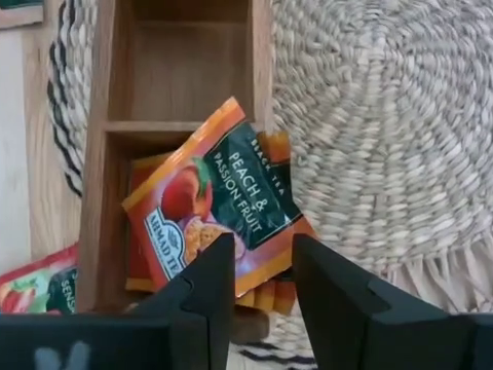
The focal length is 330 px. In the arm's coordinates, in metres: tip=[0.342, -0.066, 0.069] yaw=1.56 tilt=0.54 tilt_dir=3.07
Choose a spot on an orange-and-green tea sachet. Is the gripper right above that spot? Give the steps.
Orange-and-green tea sachet: at (211, 215)
Where the gripper would land: (261, 244)
Gap right in the image: about -0.017 m
Gap up in the image: about 0.012 m
Image right, in the arm's axes = (cos(yaw), sin(yaw)) = (cos(1.56), sin(1.56)) = (0.011, 1.000)
Image up, in the arm's axes = (-sin(yaw), cos(yaw)) = (-1.000, 0.011)
Move = gap right * image right + gap up * image up = -0.017 * (0.011, 1.000) + 0.012 * (-1.000, 0.011) = (-0.012, -0.017) m
Goal = tip + move = (0.342, -0.066) + (-0.012, -0.017) = (0.330, -0.083) m
Length of the move = sqrt((-0.012)^2 + (-0.017)^2) = 0.021 m
Lined up (within 0.02 m)? 0.021 >= 0.02, so no
